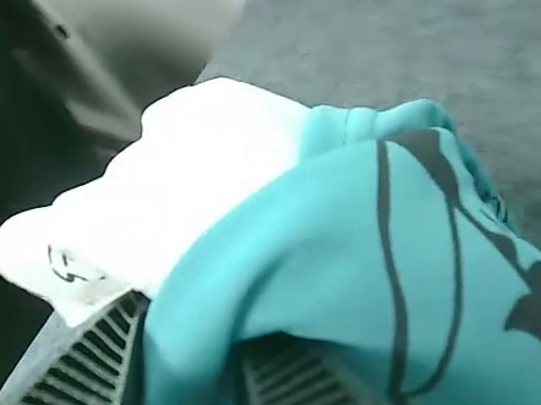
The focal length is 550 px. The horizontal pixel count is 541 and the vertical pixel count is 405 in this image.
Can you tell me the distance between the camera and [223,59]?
1.593 feet

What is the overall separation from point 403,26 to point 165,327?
376 mm

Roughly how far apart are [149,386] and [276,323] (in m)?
0.03

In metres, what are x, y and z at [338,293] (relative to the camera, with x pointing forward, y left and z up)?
(0.104, -0.013, -0.017)

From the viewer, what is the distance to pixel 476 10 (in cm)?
41.0

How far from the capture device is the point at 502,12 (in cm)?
40.1

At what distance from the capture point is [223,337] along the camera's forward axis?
0.10 metres

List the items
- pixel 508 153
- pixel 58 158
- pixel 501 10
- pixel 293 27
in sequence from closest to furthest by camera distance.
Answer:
pixel 508 153 < pixel 501 10 < pixel 293 27 < pixel 58 158

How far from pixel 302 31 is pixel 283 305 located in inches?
15.52

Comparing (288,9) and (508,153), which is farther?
(288,9)

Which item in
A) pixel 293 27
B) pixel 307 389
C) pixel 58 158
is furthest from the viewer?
pixel 58 158

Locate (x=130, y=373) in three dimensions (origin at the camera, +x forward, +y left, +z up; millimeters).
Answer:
(99, 26, -31)

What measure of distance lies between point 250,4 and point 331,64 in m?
0.12

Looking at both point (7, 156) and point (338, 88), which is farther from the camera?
point (7, 156)

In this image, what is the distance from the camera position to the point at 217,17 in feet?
2.28

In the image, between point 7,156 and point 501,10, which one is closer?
point 501,10

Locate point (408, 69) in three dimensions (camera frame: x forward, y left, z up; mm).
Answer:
(408, -98, 96)

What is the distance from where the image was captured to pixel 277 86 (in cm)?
44.6

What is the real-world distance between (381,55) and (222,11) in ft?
1.04

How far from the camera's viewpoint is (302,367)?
100mm

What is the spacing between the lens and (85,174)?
0.56 metres

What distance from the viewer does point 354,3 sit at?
0.46 m
